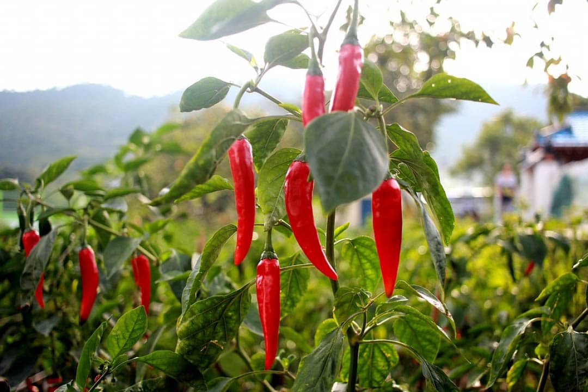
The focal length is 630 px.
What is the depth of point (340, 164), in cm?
32.6
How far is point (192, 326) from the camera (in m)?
0.469
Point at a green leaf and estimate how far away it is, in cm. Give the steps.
Position in the image: (424, 176)
Opposite edges: (394, 123), (452, 231)
Size in the image = sqrt((452 - 394)**2 + (231 - 123)**2) = 123 px
Physical size ~ 8.3 cm
Distance = focal length * physical size / size in the image = 630 * 8.3 / 123 = 42.5 cm
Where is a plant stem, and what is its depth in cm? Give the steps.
Position in the image: (331, 248)
Opposite edges: (329, 214), (334, 294)
Size in the image = sqrt((334 - 329)**2 + (294 - 214)**2) = 80 px
Physical size ~ 5.7 cm
Distance = focal length * physical size / size in the image = 630 * 5.7 / 80 = 44.9 cm
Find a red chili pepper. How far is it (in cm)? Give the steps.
Position in the image: (243, 194)
Opposite edges: (242, 137), (244, 258)
Size in the image = sqrt((244 - 242)**2 + (258 - 137)**2) = 121 px
Physical size ~ 8.0 cm
Distance = focal length * physical size / size in the image = 630 * 8.0 / 121 = 41.7 cm
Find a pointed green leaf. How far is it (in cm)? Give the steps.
Position in the image: (207, 155)
Opposite edges: (157, 205), (243, 115)
Size in the image = sqrt((243 - 157)**2 + (205 - 115)**2) = 124 px
Physical size ~ 7.1 cm
Distance = focal length * physical size / size in the image = 630 * 7.1 / 124 = 36.1 cm
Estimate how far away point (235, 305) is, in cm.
48.8
